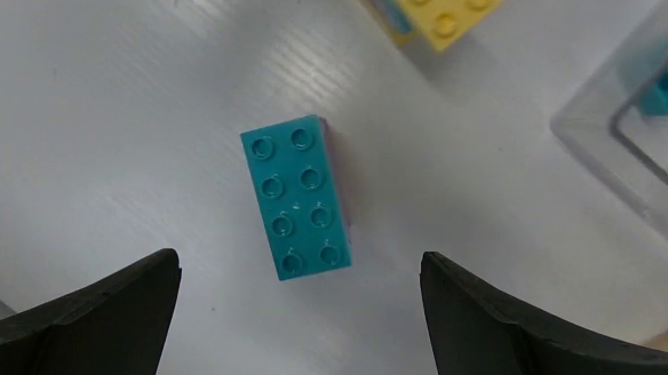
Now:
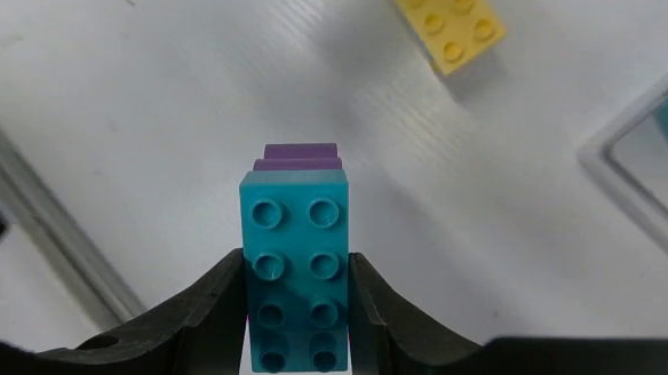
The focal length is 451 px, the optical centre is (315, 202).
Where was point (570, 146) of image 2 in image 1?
[544, 118]
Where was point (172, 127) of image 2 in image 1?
[77, 136]
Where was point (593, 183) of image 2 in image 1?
[569, 154]
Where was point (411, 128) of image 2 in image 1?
[376, 112]
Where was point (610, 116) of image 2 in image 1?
[581, 82]
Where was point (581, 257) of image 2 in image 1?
[562, 231]
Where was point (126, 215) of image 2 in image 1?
[31, 252]
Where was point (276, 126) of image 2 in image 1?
[215, 123]
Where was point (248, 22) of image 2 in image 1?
out of view
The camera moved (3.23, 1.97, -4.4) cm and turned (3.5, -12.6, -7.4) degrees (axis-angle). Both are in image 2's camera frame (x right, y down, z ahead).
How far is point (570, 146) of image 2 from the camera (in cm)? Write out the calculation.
In image 1: (544, 118)
Lens distortion: small
Without the rotation = (544, 118) rotated by (-3.5, 12.6, 7.4) degrees = (693, 177)
Disparity in x = 693 − 570 = 123 px
Pixels from centre = 693 − 315 = 378 px
Depth = (focal length × move right − pixels from centre × move ahead) ÷ disparity = (451 × 3.23 − 378 × (-4.4)) ÷ 123 = (1456.73 − (-1663.2)) ÷ 123 = 3119.93 ÷ 123 = 25.4 cm
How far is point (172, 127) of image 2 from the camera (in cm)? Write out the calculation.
In image 1: (77, 136)
Lens distortion: small
Without the rotation = (77, 136) rotated by (-3.5, 12.6, 7.4) degrees = (201, 147)
Disparity in x = 201 − 172 = 29 px
Pixels from centre = 201 − 315 = -114 px
Depth = (focal length × move right − pixels from centre × move ahead) ÷ disparity = (451 × 3.23 − (-114) × (-4.4)) ÷ 29 = (1456.73 − 501.6) ÷ 29 = 955.13 ÷ 29 = 32.9 cm
